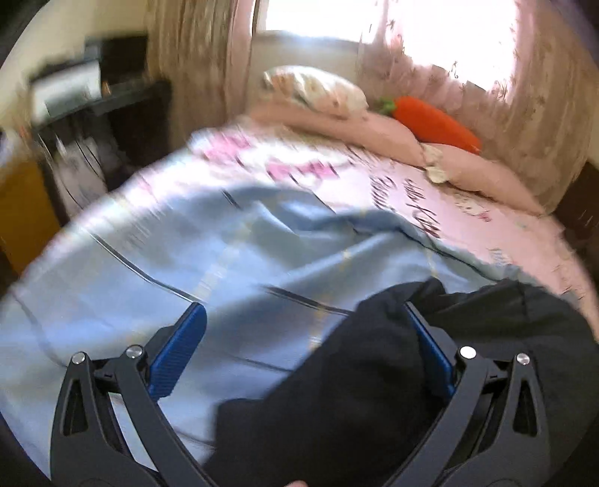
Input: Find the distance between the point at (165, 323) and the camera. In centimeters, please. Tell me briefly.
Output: The point at (165, 323) lies at roughly 16.3cm from the camera.
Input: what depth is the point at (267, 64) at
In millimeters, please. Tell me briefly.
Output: From the lens, the point at (267, 64) is about 910mm away.
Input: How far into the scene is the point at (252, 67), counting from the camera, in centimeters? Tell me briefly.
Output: Looking through the camera, the point at (252, 67) is about 93.3cm away.
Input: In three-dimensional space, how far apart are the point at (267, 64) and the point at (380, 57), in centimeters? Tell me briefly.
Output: The point at (267, 64) and the point at (380, 57) are 55.9cm apart.
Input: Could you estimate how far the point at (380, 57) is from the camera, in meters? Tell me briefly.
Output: The depth of the point at (380, 57) is 0.731m.
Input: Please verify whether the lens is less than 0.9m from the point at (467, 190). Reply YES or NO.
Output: YES
